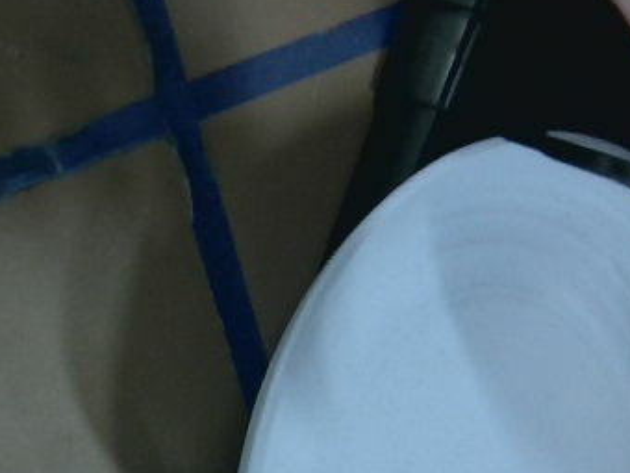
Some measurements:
- In this photo, does the spot at (277, 234) lie less than 40 cm from the point the shot was taken from? (yes/no)
= Yes
- In this photo, does the spot at (469, 219) lie less than 41 cm from the point the shot was taken from? (yes/no)
= Yes
- In this photo, does the spot at (477, 75) lie less than 10 cm from the point the shot was taken from? (yes/no)
= No
- In this photo, does the spot at (45, 206) lie less than 11 cm from the point the shot was taken from? (yes/no)
= No
- In this photo, does the spot at (6, 282) lie less than 10 cm from the point the shot was taken from? (yes/no)
= No
- In this photo, does the spot at (471, 65) lie less than 9.2 cm from the point the shot was taken from? (yes/no)
= No
- What is the direct line distance between the spot at (469, 219) and the spot at (471, 65)? Give it in centimeters.
= 3.9
- Tell me how far into the scene the spot at (49, 284) sits, measured from the camera. Give it in centimeters.
= 20.0
